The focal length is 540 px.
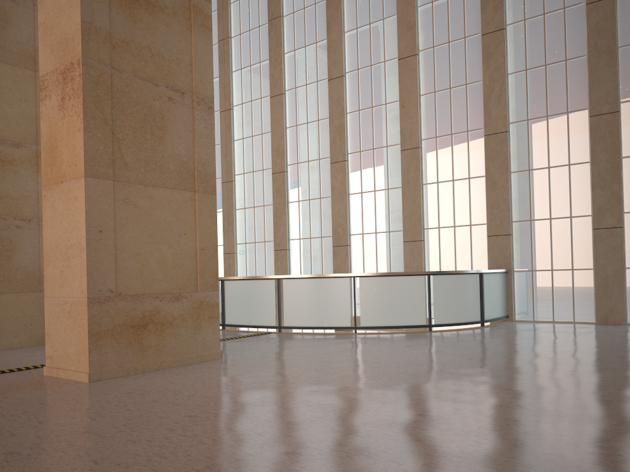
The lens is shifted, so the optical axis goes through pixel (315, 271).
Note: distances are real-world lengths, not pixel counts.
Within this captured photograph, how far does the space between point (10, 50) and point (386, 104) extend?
42.3ft

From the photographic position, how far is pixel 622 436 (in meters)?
5.51

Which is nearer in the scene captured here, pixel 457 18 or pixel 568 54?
pixel 568 54

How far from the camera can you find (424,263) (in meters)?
20.4

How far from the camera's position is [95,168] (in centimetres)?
948

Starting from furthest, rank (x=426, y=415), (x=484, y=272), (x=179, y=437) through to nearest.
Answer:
(x=484, y=272) > (x=426, y=415) > (x=179, y=437)

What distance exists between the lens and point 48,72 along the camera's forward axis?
10.00 m

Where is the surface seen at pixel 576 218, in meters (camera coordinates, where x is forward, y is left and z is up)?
(17.29, -8.29, 1.69)

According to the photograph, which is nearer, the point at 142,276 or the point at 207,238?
the point at 142,276

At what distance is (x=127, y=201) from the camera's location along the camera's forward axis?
393 inches

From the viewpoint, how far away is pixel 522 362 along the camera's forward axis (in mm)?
10163

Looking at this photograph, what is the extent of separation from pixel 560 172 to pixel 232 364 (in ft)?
41.7

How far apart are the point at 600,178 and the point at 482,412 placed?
42.6 feet

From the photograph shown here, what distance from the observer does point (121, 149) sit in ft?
32.6

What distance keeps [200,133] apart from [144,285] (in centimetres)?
347

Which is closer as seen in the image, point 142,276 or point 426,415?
point 426,415

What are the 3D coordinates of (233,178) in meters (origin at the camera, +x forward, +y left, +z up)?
(26.39, 3.95, 4.52)

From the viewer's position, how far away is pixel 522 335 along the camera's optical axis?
47.4 feet

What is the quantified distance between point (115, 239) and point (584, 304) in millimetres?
14253

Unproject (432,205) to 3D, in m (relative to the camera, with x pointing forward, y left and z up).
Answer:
(20.24, -4.38, 2.46)

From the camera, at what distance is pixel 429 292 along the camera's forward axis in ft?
52.0

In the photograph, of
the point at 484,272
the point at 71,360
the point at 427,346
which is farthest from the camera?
the point at 484,272

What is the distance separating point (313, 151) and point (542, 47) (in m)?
9.71
